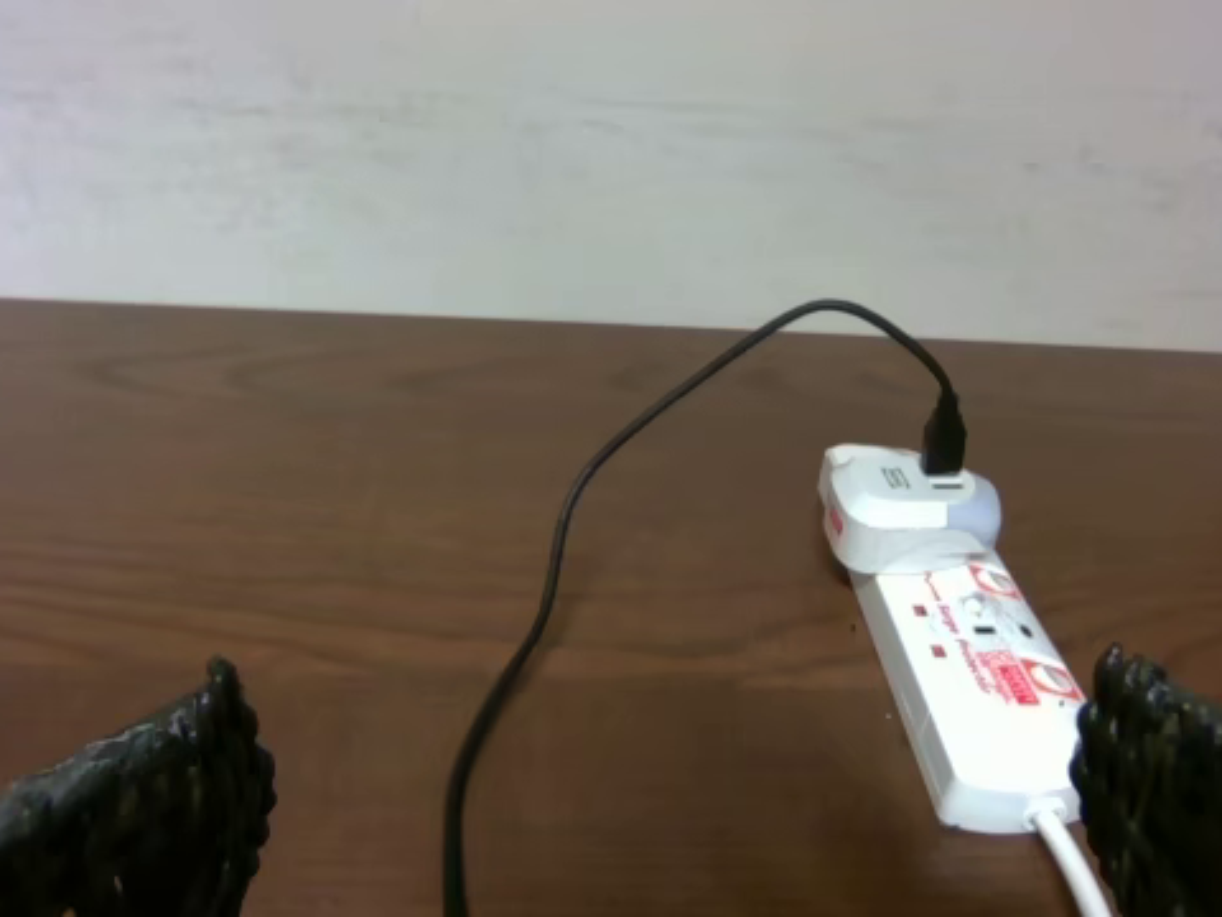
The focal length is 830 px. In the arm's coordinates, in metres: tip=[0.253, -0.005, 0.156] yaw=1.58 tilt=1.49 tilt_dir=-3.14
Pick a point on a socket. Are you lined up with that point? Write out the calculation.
Socket: at (968, 668)
Going straight down, the gripper lands: below the picture
Gap right in the picture ≈ 0.115 m
Gap up in the picture ≈ 0.152 m
Picture right, in the arm's axes = (cos(yaw), sin(yaw)) = (cos(1.58), sin(1.58)) = (-0.009, 1.000)
Picture up, in the arm's axes = (-sin(yaw), cos(yaw)) = (-1.000, -0.009)
Move = gap right × picture right + gap up × picture up = 0.115 × (-0.009, 1.000) + 0.152 × (-1.000, -0.009) = (-0.153, 0.114) m
Target = tip + move = (0.253, -0.005) + (-0.153, 0.114) = (0.100, 0.109) m
Distance to move = √((-0.153)² + 0.114²) = 0.191 m
Lined up (within 0.02 m)? 0.191 ≥ 0.02, so no
